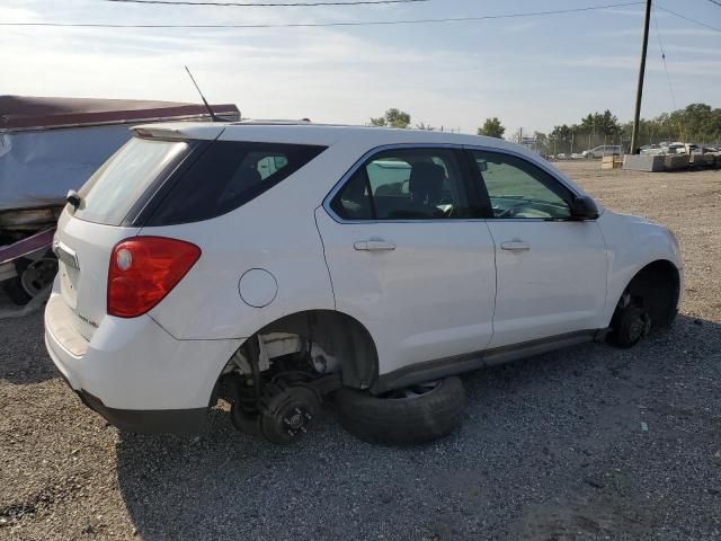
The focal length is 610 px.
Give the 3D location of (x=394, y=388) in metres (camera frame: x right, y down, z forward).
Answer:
(0.20, 0.67, 3.46)

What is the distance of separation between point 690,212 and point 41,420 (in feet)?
44.8

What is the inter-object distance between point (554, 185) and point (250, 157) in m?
2.18

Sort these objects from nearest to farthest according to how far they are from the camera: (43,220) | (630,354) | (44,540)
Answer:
(44,540), (630,354), (43,220)

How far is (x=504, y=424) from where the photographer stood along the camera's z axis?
3.75 metres

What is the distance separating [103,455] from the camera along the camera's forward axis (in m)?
3.34

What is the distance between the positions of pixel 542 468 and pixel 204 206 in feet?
7.29

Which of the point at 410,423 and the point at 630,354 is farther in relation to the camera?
the point at 630,354

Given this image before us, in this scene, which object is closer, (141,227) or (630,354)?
(141,227)

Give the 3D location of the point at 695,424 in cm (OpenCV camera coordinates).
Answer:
(206, 95, 374)

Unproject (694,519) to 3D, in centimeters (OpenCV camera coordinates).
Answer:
(156, 116, 284)

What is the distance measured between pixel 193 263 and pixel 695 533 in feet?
8.39

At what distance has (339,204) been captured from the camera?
3160 mm

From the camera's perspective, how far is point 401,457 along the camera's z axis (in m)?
3.37

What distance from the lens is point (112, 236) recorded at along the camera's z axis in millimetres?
2785

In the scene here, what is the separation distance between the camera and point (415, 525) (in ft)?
9.13

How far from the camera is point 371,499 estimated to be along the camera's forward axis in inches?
117

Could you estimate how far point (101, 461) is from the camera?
3.29 m

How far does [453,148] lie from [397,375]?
4.67ft

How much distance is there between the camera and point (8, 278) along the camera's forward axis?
6.04 m

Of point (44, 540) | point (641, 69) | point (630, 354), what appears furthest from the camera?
point (641, 69)

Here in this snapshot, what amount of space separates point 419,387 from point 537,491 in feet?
2.99

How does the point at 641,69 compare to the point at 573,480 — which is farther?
the point at 641,69
